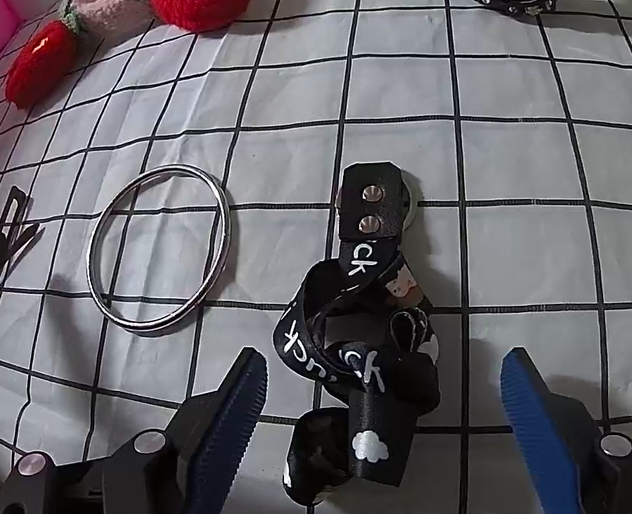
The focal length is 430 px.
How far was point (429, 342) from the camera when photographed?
120mm

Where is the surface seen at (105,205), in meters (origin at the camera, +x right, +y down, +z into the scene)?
(-0.103, -0.024, 0.191)

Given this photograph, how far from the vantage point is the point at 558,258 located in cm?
13.1

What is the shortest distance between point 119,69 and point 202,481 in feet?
0.811

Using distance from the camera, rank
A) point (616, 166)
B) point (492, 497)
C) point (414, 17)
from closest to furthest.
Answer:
point (492, 497), point (616, 166), point (414, 17)

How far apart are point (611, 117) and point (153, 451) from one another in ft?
0.642

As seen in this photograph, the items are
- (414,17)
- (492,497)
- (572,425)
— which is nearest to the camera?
(572,425)

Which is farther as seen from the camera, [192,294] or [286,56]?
[286,56]

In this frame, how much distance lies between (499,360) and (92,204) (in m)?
0.192

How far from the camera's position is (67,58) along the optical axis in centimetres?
24.2

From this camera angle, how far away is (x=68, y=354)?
165 millimetres

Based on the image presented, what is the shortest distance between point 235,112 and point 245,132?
0.048ft

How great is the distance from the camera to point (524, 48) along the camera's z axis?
0.167 meters

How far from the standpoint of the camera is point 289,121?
0.180 meters

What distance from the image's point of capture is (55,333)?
0.172m

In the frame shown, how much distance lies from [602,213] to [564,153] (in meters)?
0.028

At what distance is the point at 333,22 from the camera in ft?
0.657

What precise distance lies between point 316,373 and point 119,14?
0.258m

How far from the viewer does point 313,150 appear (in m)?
0.171

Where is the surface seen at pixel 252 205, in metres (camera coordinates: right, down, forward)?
(-0.025, -0.020, 0.168)

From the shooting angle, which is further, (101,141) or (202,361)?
(101,141)

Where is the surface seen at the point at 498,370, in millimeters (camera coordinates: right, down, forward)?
(56, 36, 123)
